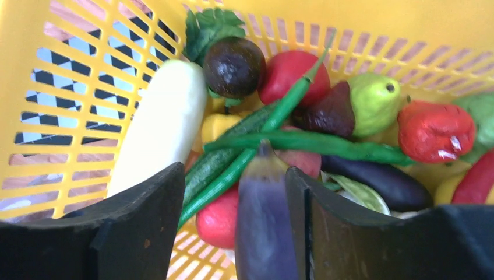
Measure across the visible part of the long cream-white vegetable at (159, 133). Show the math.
Actual size ≈ 6.1 cm
Edges: (132, 121), (191, 147)
Apparent size = √((191 - 132)² + (147 - 121)²) = 64 px
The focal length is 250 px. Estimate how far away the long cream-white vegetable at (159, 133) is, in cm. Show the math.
Distance = focal length × actual size / apparent size = 250 × 6.1 / 64 = 23.8 cm
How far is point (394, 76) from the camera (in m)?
0.273
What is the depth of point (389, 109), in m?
0.239
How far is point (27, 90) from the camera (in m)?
0.168
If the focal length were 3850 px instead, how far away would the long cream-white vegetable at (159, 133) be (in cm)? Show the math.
Distance = focal length × actual size / apparent size = 3850 × 6.1 / 64 = 367.0 cm
